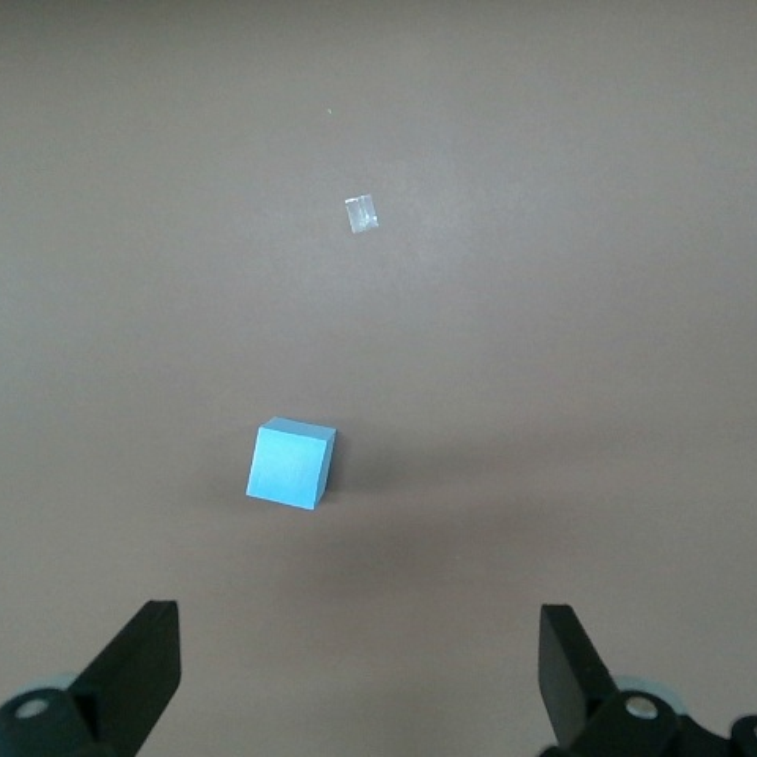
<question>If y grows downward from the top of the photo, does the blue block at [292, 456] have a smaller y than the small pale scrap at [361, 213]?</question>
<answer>no</answer>
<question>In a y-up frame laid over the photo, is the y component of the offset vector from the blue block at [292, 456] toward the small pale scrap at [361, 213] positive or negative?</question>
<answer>positive</answer>
